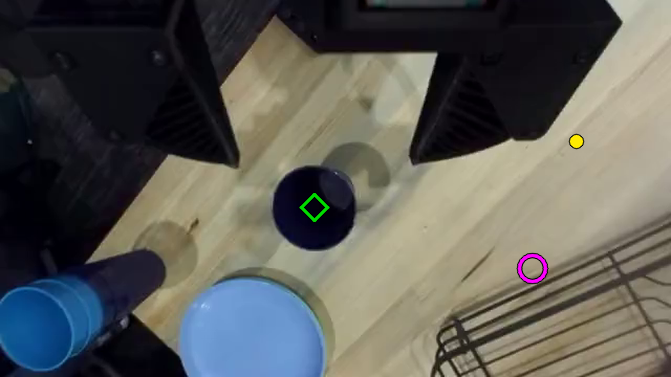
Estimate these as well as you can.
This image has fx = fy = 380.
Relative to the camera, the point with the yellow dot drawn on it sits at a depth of 38.8 centimetres.
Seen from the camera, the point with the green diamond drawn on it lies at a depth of 41.6 centimetres.
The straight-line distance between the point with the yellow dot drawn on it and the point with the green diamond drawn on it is 27.6 centimetres.
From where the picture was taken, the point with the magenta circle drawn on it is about 41.2 centimetres away.
